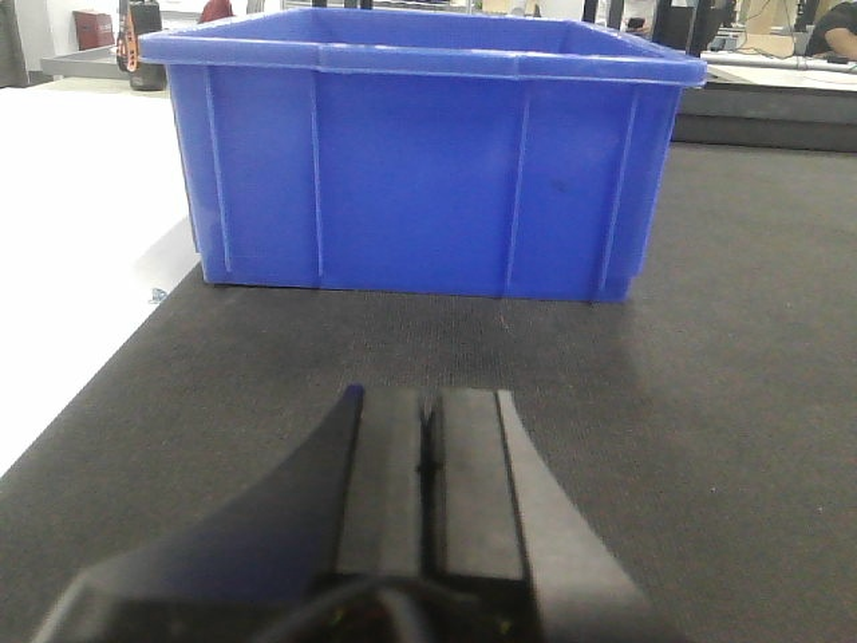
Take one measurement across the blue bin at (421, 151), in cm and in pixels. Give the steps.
Real size ~ 31.9 cm
Opposite edges: (178, 140), (663, 163)
Size in the image = sqrt((663 - 178)**2 + (163 - 140)**2) = 486 px
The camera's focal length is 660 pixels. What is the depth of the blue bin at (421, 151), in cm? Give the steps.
Depth = focal length * real size / size in the image = 660 * 31.9 / 486 = 43.3 cm
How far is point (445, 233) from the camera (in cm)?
45.9
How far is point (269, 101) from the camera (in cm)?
41.5
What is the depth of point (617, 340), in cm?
43.6
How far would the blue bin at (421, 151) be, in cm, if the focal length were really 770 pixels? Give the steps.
Depth = focal length * real size / size in the image = 770 * 31.9 / 486 = 50.5 cm
